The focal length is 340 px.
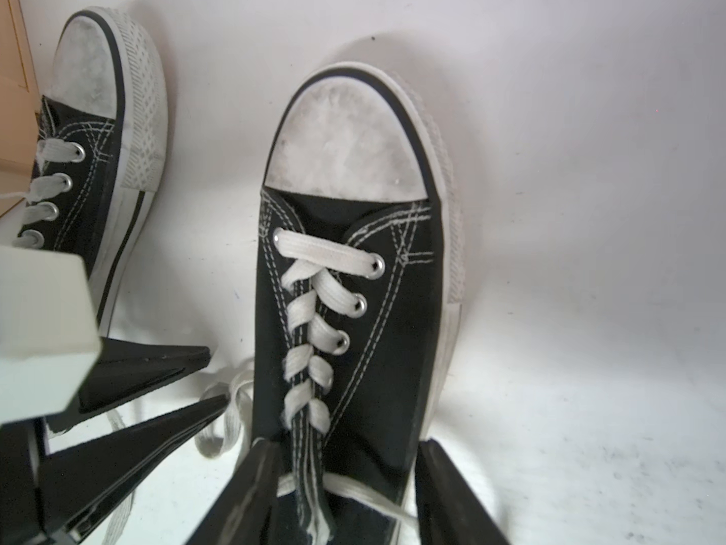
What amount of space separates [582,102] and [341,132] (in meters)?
0.093

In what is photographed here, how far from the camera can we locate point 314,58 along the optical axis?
0.166m

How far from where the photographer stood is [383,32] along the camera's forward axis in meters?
0.155

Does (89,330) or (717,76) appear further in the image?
(717,76)

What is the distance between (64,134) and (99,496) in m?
0.162

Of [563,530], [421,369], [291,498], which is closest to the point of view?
[291,498]

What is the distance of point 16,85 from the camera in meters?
0.223

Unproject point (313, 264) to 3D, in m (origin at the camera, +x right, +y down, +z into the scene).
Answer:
(-0.019, -0.003, 0.127)

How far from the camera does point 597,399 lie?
0.454 ft

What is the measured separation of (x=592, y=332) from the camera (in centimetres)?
13.8

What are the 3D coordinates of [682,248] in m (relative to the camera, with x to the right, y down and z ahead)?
(0.113, -0.008, 0.130)

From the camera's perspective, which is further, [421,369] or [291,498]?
[421,369]

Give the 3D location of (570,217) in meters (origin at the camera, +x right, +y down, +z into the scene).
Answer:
(0.080, -0.020, 0.138)

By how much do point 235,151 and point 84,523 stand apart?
0.167 meters

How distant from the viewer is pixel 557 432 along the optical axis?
142 mm

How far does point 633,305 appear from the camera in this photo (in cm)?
13.4

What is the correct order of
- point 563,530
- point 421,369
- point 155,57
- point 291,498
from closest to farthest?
point 291,498 → point 421,369 → point 563,530 → point 155,57

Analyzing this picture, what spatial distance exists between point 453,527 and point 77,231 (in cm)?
21.8

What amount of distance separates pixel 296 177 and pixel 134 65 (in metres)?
0.122

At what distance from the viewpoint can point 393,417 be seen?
122 millimetres

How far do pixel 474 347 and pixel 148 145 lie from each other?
0.194 m

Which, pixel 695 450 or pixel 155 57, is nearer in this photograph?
pixel 695 450

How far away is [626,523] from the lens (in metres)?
0.138
